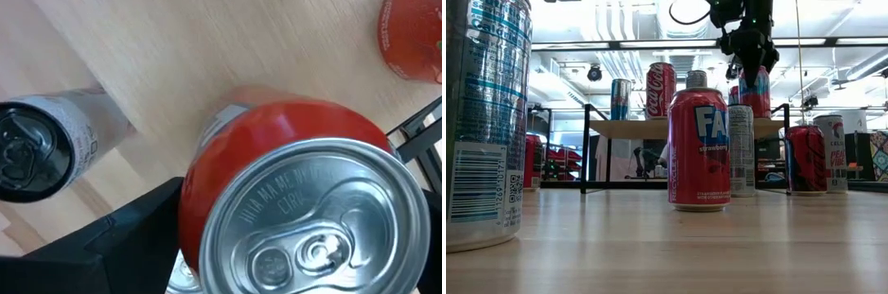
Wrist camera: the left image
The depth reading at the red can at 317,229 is eight centimetres.
